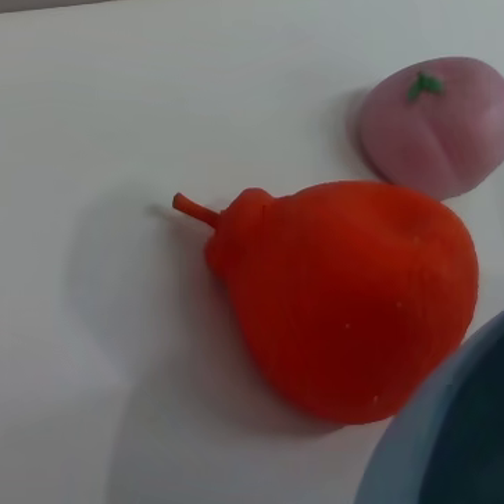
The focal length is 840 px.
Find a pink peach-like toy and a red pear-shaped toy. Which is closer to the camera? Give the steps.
Pink peach-like toy: at (438, 124), depth ≈ 35.5 cm
Red pear-shaped toy: at (343, 296), depth ≈ 25.8 cm
Depths: 25.8 < 35.5
Closer to the camera: red pear-shaped toy
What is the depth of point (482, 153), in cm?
35.6
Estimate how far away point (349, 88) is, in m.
0.41
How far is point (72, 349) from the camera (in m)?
0.28
